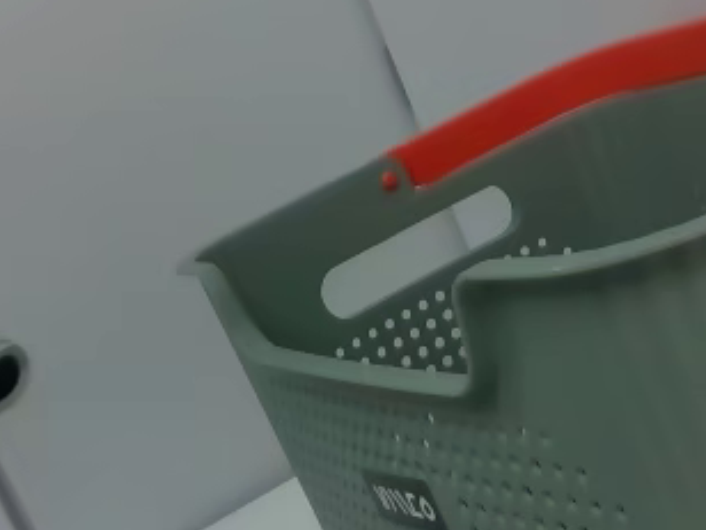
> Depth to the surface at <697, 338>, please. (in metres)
0.327 m
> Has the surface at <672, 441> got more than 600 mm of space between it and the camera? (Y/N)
N
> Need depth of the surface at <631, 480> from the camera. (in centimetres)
35.9 cm
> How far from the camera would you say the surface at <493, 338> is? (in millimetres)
374 mm
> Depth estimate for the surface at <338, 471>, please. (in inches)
21.4 in
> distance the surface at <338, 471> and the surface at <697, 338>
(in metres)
0.242 m
